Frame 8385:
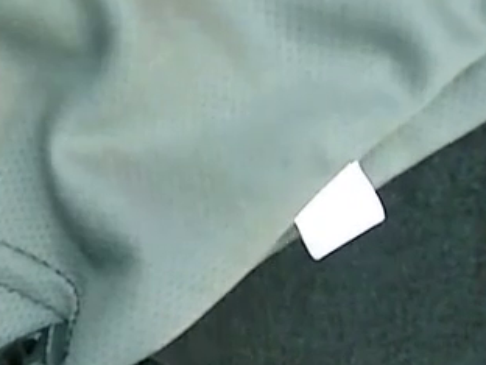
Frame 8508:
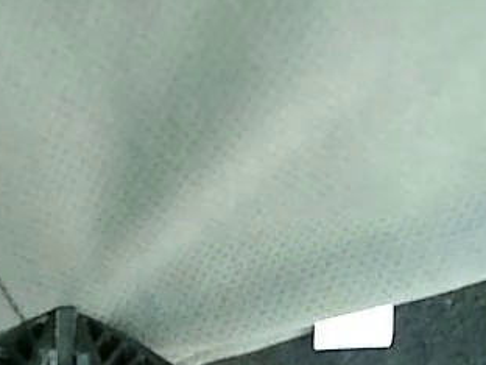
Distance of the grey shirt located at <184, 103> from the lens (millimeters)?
around 144 mm
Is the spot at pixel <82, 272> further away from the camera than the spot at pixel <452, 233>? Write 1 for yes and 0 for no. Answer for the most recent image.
0
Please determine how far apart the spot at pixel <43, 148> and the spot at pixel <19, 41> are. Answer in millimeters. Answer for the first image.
around 22 mm
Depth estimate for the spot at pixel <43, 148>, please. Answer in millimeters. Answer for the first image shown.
around 144 mm
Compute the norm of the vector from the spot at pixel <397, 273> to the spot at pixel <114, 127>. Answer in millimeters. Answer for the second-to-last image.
around 80 mm
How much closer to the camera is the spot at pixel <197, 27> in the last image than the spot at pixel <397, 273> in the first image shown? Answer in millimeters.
37 mm
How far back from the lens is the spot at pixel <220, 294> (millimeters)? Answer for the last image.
around 156 mm
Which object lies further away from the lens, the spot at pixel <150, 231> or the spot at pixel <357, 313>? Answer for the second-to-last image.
the spot at pixel <357, 313>
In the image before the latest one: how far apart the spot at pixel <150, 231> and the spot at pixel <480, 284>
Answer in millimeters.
around 88 mm
